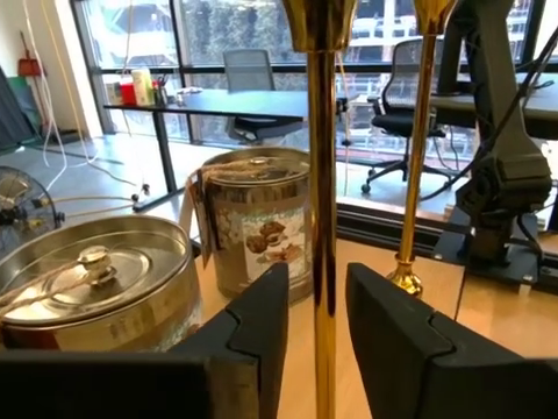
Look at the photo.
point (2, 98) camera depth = 371.0cm
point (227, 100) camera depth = 236.6cm
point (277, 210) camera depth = 22.3cm
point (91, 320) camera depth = 12.0cm
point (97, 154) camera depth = 388.8cm
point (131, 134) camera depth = 411.6cm
